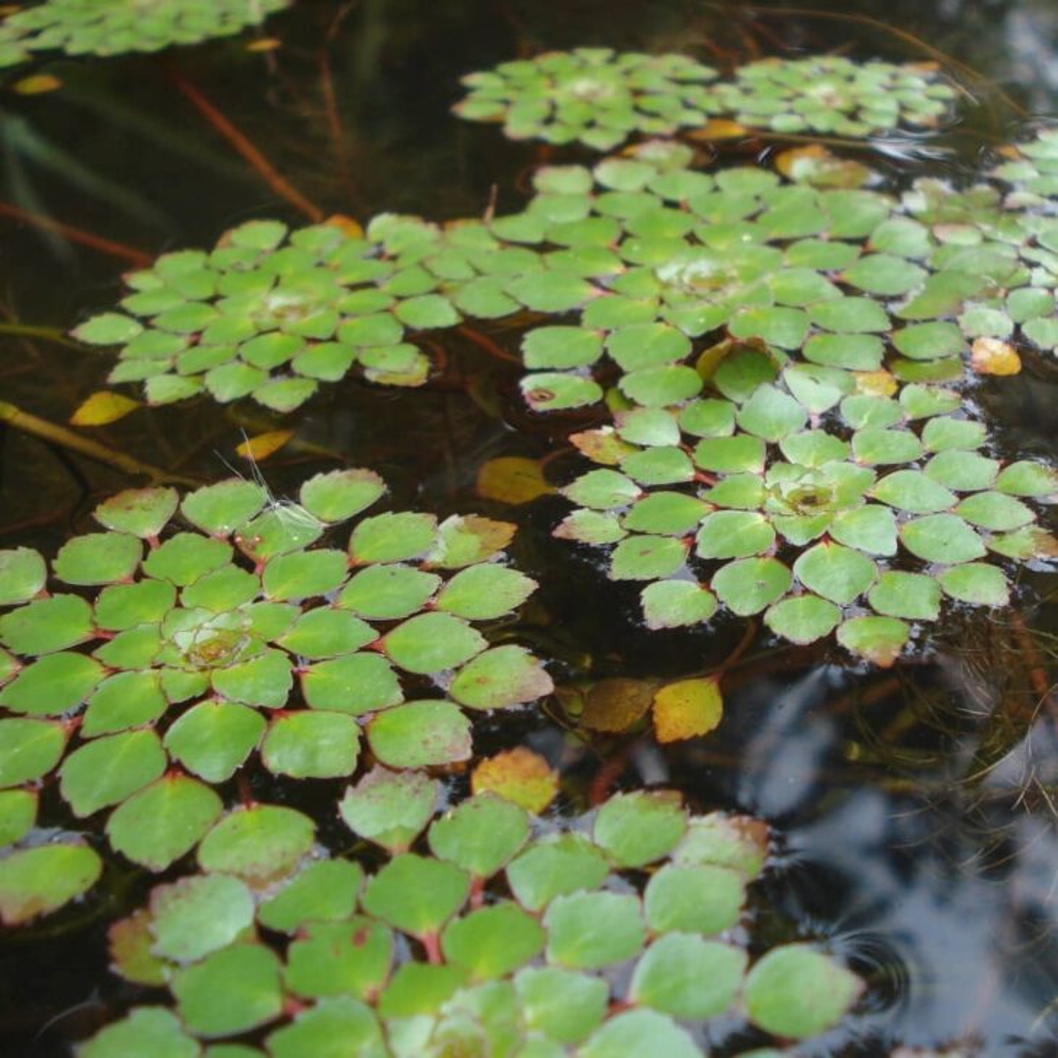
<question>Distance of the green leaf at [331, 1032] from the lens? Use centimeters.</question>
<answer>~40.5 centimeters</answer>
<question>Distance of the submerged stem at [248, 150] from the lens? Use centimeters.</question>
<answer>~84.4 centimeters</answer>
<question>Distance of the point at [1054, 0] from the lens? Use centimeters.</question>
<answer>~98.5 centimeters</answer>
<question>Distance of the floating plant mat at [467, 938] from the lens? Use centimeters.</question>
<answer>~42.0 centimeters</answer>
